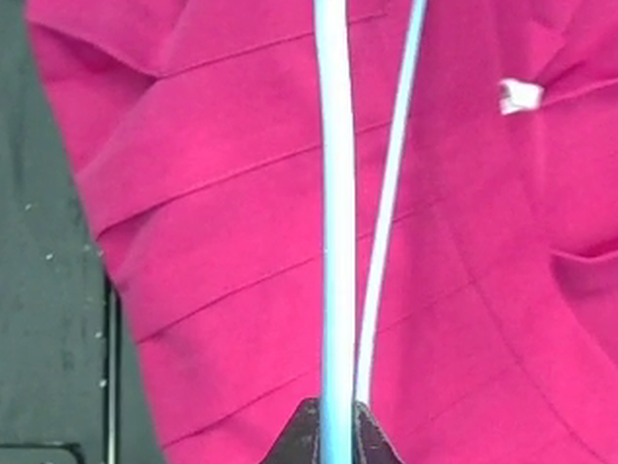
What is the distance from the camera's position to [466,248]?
336mm

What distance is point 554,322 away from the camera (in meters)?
0.348

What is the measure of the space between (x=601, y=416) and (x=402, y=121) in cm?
16.6

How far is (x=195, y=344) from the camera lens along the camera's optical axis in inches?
12.99

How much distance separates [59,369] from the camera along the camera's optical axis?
1.177 ft

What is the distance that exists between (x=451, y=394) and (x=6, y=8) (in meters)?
0.269

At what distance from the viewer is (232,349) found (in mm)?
328

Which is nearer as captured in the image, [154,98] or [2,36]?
[154,98]

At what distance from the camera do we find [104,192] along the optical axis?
1.115 feet

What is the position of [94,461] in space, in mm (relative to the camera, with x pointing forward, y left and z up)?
(357, 102, -108)

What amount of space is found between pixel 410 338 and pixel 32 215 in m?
0.183

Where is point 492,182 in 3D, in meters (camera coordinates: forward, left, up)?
(0.335, -0.080, 0.021)

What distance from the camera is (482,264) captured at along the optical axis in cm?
33.8

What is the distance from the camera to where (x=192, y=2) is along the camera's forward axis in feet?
1.053

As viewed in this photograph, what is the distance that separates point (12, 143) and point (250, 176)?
121 millimetres

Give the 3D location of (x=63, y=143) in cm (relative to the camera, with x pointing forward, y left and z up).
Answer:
(36.7, 11.4, 4.0)

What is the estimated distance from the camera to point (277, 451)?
0.112 m

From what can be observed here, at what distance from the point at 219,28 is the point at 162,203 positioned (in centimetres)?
7.4

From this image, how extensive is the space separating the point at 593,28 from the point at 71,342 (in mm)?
284

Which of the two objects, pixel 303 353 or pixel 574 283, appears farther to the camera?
pixel 574 283

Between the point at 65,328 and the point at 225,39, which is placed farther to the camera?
the point at 65,328
